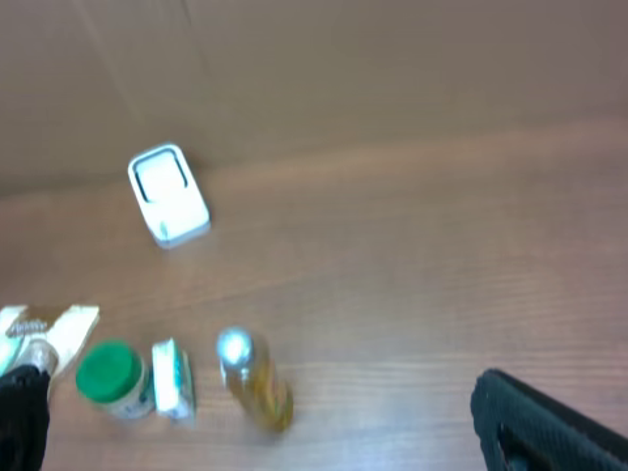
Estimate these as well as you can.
**Question:** Need depth of the yellow bottle from the camera.
a. 73 centimeters
b. 39 centimeters
**Answer:** b

**Question:** To line the hand up with the yellow bottle, how far left or right, and how far up or down?
a. 1 centimeter left, 22 centimeters down
b. 1 centimeter left, 22 centimeters up
**Answer:** a

